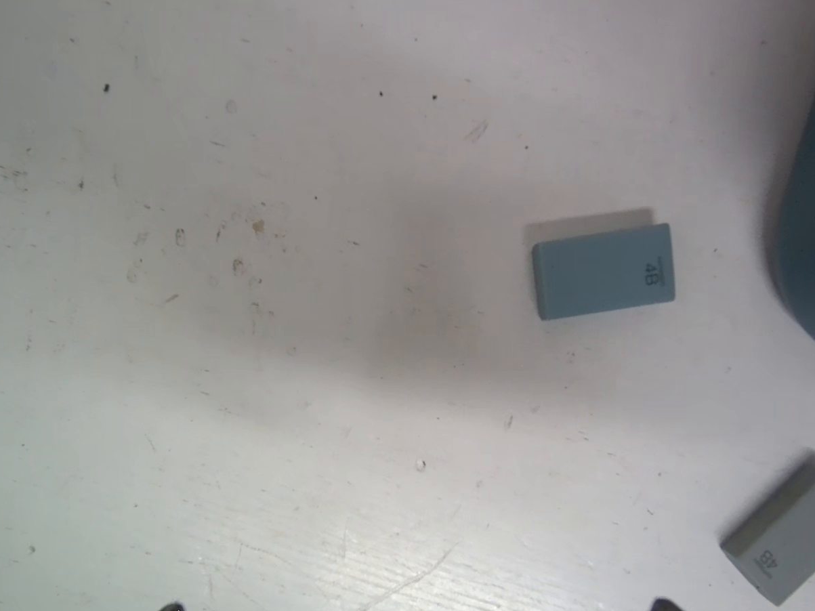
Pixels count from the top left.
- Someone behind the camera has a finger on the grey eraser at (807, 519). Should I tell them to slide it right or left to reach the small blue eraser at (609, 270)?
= left
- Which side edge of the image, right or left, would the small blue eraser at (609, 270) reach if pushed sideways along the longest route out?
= left
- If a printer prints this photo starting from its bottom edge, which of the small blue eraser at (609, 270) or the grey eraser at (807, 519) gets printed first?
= the grey eraser
